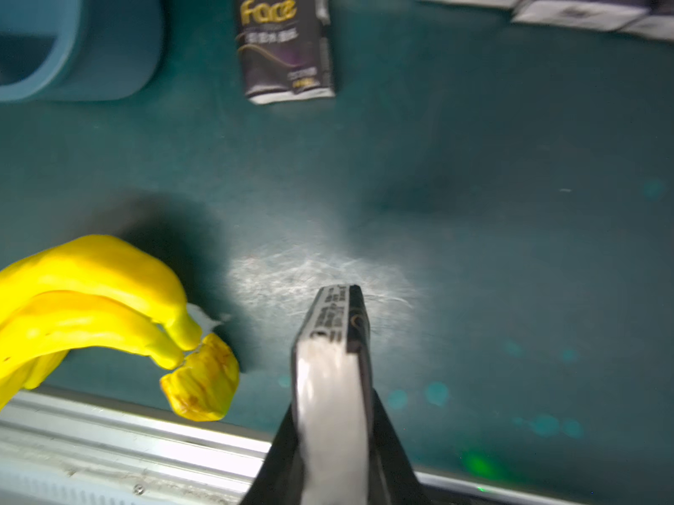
Query: Quick one: point (524, 255) nearer the lens than point (155, 429)? Write 1 for yes and 0 for no.
Result: 1
Query: Tell me the distance from the viewpoint to point (422, 256). Use mm. Tell me briefly.
Result: Around 185mm.
Query: How much distance lies between point (622, 461) and the pack at (336, 322), point to point? Use mm. Tell me briefly.
Result: Around 266mm.
Query: Tell me the distance between the camera and the bananas at (77, 301). Use mm. Tell me briefly.
Result: Estimated at 151mm.
Query: The desk at (530, 219) is how far from the camera? Use mm. Tell me briefly.
Result: Somewhere near 174mm.
